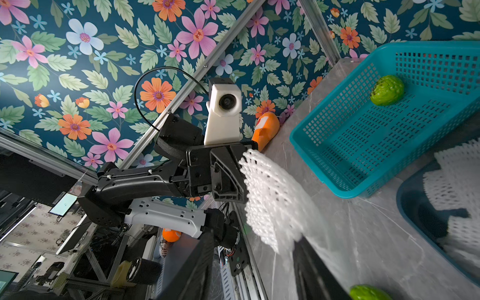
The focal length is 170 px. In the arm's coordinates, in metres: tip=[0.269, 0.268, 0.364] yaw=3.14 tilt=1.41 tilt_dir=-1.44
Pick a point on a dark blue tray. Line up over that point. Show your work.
Dark blue tray: at (429, 220)
Going straight down, the gripper lands: below the picture
Gap right in the picture ≈ 0.125 m
Gap up in the picture ≈ 0.114 m
Picture right, in the arm's axes = (cos(yaw), sin(yaw)) = (cos(3.14), sin(3.14)) = (-1.000, 0.002)
Picture up, in the arm's axes = (-sin(yaw), cos(yaw)) = (-0.002, -1.000)
Move = gap right × picture right + gap up × picture up = 0.125 × (-1.000, 0.002) + 0.114 × (-0.002, -1.000) = (-0.125, -0.114) m
New position = tip + move = (0.269, 0.268) + (-0.125, -0.114) = (0.144, 0.154) m
Length of the move = √((-0.125)² + (-0.114)²) = 0.169 m
Already lined up (within 0.02 m)? 0.169 ≥ 0.02, so no
